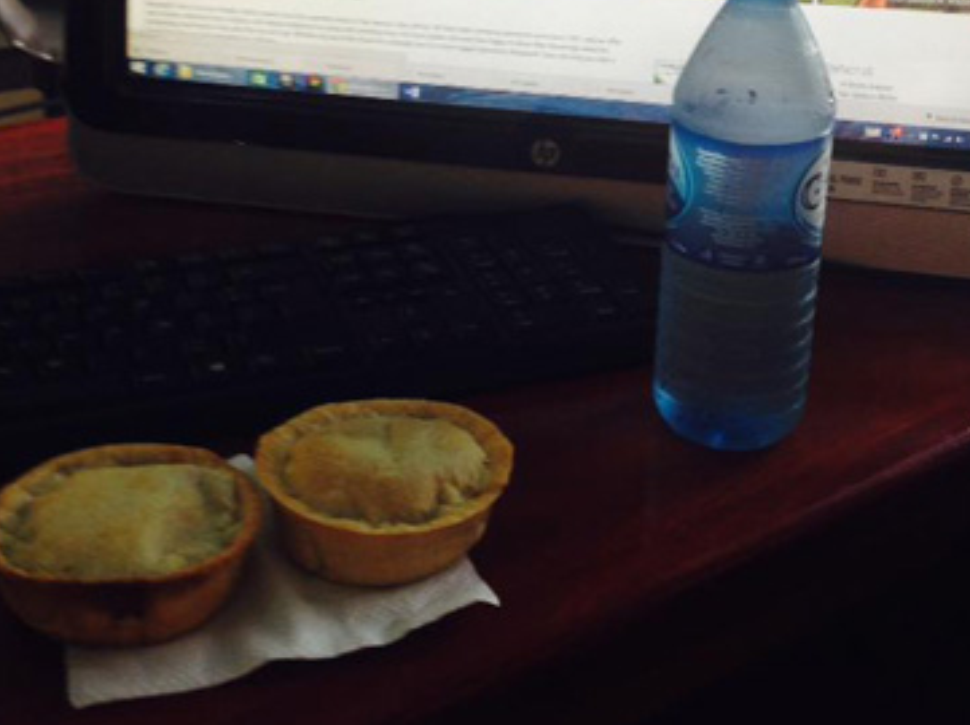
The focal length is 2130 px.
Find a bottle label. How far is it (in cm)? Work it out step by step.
Location: (745, 202)
Endpoints: (667, 194), (823, 210)
Apparent span = sqrt((823 - 667)^2 + (210 - 194)^2) = 157 px
Real span ≈ 6.0 cm
Depth = focal length * real span / apparent span = 2130 * 6.0 / 157 = 81.4 cm
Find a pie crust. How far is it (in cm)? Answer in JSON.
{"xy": [122, 541], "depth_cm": 72.3}
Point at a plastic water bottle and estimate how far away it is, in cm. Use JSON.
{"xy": [745, 205], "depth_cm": 81.4}
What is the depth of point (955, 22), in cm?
96.4
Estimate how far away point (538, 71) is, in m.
1.01
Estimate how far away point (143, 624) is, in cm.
71.1
